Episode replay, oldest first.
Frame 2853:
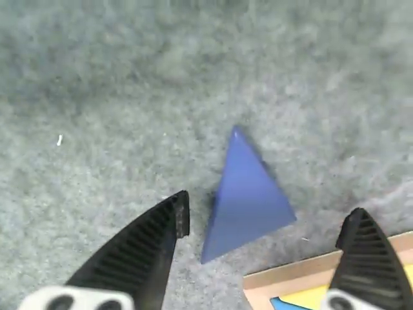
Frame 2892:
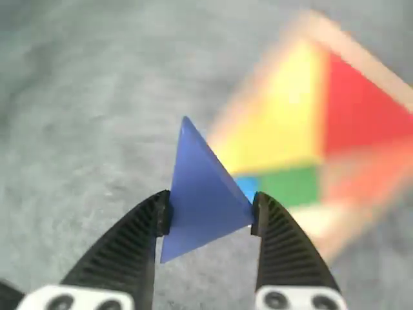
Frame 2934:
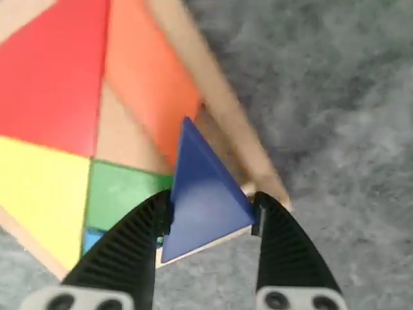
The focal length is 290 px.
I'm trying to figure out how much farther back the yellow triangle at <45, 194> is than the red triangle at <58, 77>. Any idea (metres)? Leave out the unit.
0.021
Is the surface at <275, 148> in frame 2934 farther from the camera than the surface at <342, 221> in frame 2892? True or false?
false
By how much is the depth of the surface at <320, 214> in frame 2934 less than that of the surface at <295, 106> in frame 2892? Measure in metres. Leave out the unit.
0.024
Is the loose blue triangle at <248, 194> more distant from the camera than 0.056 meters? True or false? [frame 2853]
true
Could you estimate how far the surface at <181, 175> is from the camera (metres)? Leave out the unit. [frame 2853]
0.123
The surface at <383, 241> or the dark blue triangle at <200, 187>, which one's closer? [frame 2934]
dark blue triangle at <200, 187>
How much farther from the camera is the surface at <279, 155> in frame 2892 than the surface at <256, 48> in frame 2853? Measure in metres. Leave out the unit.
0.071
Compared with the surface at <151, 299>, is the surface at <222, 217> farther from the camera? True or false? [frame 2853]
true
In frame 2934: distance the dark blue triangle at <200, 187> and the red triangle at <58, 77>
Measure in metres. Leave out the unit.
0.067
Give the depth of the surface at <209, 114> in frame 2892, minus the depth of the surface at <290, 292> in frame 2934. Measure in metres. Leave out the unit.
0.092
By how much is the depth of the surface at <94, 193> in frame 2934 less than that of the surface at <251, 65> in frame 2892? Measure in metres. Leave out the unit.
0.028
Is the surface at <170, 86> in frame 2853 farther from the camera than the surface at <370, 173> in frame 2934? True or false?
false
